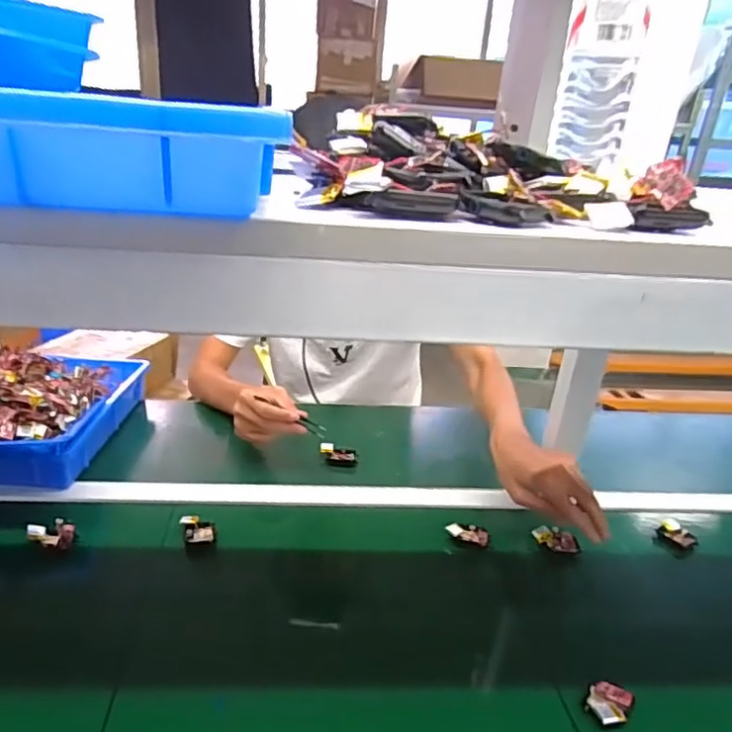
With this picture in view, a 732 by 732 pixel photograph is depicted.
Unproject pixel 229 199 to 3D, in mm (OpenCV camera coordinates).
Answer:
(-60, -71, 277)

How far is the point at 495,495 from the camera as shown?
2.695ft

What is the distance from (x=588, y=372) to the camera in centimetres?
76.5

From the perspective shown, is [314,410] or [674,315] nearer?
[674,315]

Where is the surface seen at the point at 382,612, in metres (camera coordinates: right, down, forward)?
(0.031, 0.485, 1.143)

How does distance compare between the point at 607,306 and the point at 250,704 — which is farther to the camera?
the point at 250,704

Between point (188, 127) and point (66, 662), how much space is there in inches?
28.25

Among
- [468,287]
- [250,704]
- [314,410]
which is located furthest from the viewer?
[314,410]

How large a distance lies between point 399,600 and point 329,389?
431 mm

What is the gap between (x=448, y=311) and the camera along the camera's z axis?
316mm

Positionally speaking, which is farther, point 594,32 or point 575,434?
point 575,434

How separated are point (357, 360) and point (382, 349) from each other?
5.1 cm

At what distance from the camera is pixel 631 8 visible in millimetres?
536

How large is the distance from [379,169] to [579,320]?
129mm

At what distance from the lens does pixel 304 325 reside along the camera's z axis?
1.025ft

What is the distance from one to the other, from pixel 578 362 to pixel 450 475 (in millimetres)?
449

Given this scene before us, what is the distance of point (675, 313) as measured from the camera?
0.325m

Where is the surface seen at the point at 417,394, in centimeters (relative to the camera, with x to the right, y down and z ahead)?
(10.3, 6.5, 125.3)

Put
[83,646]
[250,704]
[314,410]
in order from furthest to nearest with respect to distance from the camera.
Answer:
[314,410] → [83,646] → [250,704]

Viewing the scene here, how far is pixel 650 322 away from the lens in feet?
1.081

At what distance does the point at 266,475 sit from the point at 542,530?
0.429m

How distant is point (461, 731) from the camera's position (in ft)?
1.727

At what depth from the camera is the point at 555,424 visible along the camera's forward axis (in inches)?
31.35
